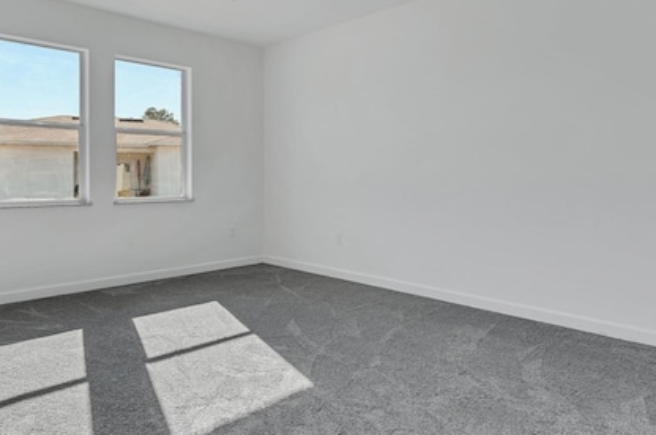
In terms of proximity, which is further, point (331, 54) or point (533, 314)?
point (331, 54)

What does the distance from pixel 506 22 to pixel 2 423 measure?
14.0 ft

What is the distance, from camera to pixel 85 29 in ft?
14.4

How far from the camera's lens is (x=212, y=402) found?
2.43 metres

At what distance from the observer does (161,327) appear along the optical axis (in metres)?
3.58

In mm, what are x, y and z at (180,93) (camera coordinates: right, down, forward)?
(-1697, -1421, 5359)

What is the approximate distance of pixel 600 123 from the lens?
3.57m

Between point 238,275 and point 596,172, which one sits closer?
point 596,172

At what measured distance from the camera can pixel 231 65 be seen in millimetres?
5707

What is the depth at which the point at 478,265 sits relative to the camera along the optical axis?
14.0 feet

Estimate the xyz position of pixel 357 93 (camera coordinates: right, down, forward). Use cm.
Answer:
(29, -131, 507)

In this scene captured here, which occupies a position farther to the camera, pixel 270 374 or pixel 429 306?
pixel 429 306

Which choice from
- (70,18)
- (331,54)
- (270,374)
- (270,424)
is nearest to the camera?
(270,424)

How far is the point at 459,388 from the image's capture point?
2.71 meters

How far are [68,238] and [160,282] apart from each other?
101 centimetres

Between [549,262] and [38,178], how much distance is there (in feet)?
14.4

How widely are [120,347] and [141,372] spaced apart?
481mm

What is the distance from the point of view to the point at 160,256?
5178 mm

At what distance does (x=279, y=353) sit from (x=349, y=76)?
3.16 m

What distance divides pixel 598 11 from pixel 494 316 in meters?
2.38

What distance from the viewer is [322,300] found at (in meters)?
4.44

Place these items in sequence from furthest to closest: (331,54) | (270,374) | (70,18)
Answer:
(331,54) > (70,18) > (270,374)

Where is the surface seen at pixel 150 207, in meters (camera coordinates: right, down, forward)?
(-1.91, -0.11, 5.06)
